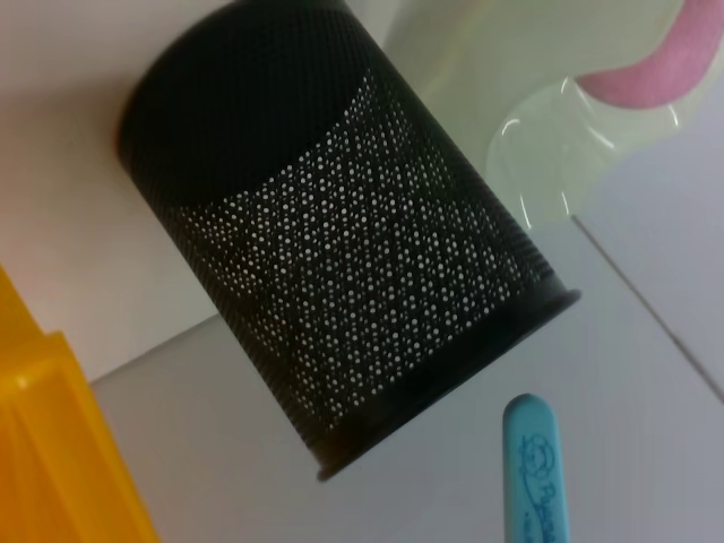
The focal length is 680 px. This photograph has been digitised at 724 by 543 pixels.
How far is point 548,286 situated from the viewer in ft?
0.522

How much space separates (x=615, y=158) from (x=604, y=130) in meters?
0.020

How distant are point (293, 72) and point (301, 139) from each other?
0.057ft

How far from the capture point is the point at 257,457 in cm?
35.1

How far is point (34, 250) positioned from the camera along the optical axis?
208 millimetres

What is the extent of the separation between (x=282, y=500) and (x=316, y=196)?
0.231m

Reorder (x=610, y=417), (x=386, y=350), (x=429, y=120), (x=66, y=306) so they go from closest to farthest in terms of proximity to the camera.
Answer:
1. (x=386, y=350)
2. (x=429, y=120)
3. (x=66, y=306)
4. (x=610, y=417)

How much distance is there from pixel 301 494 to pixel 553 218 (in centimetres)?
20.0

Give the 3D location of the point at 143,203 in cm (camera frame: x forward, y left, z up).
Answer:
(22.1, 7.3, 2.2)

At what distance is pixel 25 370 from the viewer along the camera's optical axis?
0.115 m

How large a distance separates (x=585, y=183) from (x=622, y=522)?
0.607 feet

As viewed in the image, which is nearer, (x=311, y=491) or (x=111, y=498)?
(x=111, y=498)

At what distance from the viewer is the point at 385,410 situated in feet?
0.481

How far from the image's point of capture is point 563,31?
0.670 ft

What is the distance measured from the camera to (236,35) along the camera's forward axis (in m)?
0.165

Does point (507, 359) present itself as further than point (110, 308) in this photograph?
Yes

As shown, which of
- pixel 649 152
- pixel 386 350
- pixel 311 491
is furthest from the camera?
pixel 649 152

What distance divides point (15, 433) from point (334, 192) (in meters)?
0.080

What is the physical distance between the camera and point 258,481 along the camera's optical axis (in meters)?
0.347

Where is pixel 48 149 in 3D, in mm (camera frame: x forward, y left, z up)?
(171, 80, 31)

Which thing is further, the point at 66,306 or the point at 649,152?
the point at 649,152

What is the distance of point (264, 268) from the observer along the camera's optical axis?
16.1 centimetres

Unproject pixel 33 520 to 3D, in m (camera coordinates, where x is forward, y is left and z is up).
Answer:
(0.126, 0.061, -0.045)
